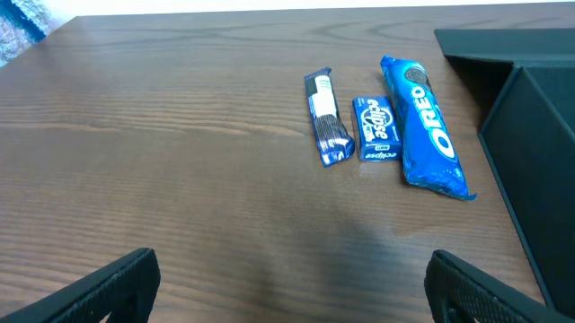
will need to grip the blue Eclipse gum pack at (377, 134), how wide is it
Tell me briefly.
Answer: Looks like 38mm.
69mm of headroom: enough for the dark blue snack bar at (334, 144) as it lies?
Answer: Yep
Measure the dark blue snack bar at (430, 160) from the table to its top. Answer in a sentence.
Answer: Its top is 45mm up.
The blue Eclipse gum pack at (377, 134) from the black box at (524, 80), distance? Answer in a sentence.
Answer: My estimate is 124mm.
